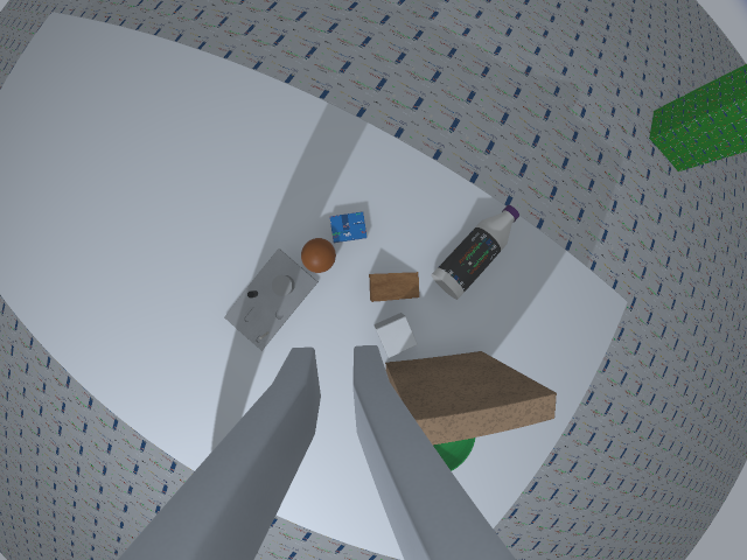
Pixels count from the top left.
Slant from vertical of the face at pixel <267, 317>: 90 deg
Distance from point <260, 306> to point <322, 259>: 14.2 cm
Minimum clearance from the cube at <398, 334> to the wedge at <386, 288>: 2.4 cm
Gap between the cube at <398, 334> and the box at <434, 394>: 2.0 cm
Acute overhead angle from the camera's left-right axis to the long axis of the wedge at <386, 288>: 2 deg
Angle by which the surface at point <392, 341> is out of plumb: 90 deg
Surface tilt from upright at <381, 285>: 64 deg
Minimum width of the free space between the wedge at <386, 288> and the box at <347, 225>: 6.1 cm
